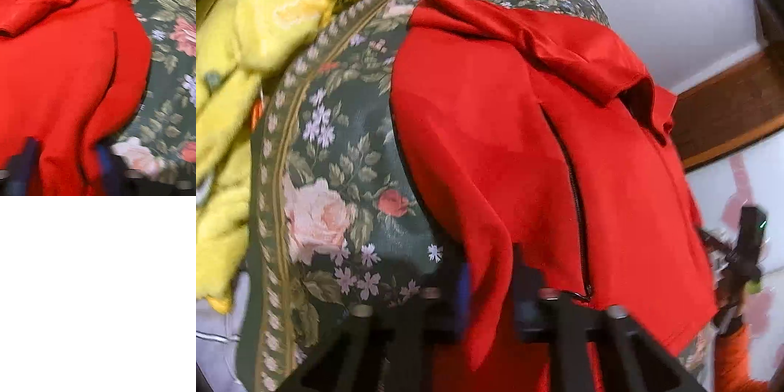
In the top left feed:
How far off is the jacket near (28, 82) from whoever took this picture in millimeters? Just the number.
136

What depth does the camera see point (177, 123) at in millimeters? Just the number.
119

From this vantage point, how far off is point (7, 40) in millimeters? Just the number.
178

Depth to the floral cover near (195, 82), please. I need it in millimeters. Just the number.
131

